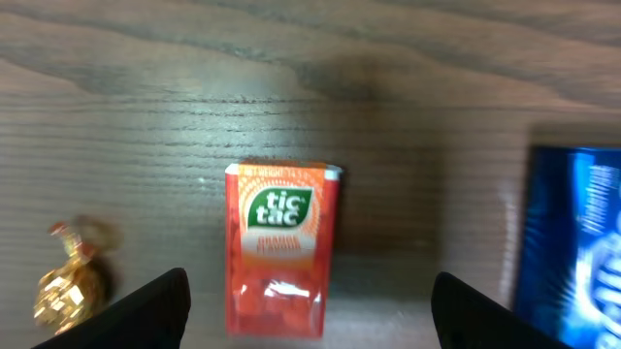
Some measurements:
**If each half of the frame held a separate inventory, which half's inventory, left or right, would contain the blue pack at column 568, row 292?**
right

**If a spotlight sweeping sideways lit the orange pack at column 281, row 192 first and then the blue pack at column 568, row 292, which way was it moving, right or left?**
right

